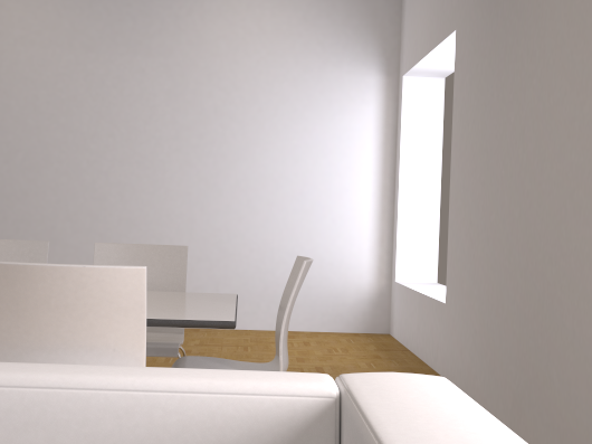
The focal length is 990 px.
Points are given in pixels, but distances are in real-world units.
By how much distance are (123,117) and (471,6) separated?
4.04 m

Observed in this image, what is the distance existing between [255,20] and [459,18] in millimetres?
3037

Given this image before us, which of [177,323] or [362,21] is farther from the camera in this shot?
[362,21]

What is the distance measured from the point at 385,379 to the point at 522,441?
0.39 metres

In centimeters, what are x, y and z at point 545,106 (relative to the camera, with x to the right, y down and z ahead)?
(122, -56, 482)

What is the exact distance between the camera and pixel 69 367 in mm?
1489

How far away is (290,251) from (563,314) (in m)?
5.21

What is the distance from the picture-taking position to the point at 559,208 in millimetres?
4556

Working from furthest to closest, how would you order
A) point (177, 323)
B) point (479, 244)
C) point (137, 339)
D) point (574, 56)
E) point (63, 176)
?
point (63, 176) → point (479, 244) → point (574, 56) → point (177, 323) → point (137, 339)

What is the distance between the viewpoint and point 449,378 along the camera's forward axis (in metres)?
6.77

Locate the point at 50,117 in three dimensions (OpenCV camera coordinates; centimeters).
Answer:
(-231, -98, 936)

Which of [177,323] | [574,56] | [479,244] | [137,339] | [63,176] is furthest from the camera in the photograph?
[63,176]

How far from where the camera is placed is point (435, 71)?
8.92m

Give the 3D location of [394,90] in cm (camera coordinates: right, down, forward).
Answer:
(95, -127, 953)

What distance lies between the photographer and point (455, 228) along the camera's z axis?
267 inches

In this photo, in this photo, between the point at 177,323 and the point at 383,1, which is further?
the point at 383,1

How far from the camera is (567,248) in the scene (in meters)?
4.41

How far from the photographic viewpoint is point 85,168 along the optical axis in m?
9.38

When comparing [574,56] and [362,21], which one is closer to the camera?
[574,56]

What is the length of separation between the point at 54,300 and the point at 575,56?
2602mm

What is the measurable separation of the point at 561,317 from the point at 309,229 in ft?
16.9

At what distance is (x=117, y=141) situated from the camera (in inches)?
370

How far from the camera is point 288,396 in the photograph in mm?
1423
